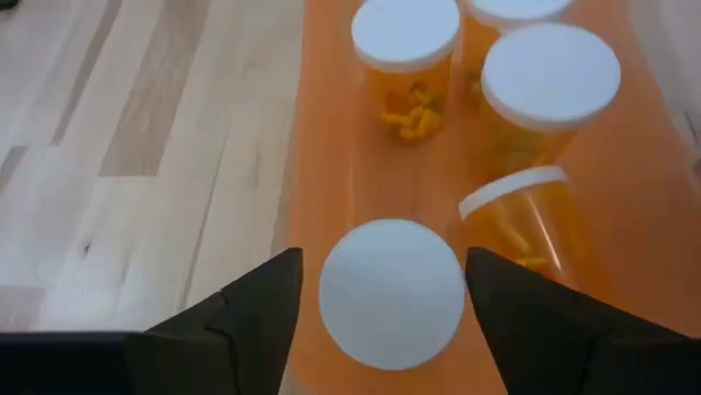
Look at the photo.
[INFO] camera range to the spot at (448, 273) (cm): 9.3
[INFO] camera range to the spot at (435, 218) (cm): 18.4
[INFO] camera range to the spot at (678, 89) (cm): 19.0
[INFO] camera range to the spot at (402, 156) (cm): 20.0
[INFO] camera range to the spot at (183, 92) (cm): 25.7
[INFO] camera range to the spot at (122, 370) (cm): 3.6
